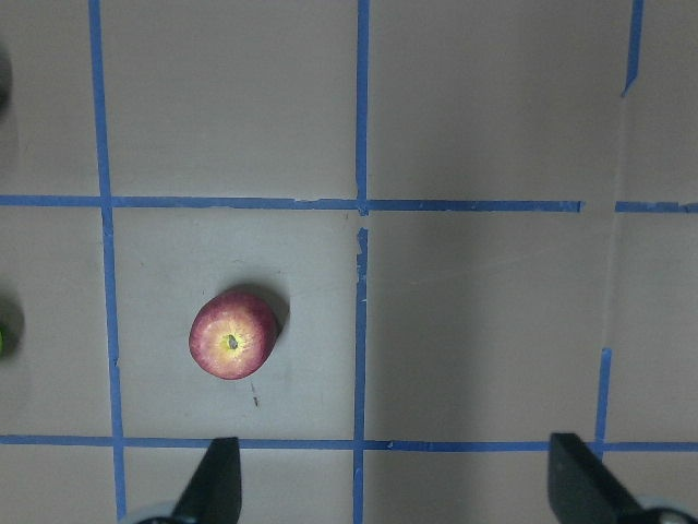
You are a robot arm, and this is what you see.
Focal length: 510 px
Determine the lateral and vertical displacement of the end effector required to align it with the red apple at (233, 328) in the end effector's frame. 11.4 cm to the left and 2.6 cm down
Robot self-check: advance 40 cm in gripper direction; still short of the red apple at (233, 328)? no
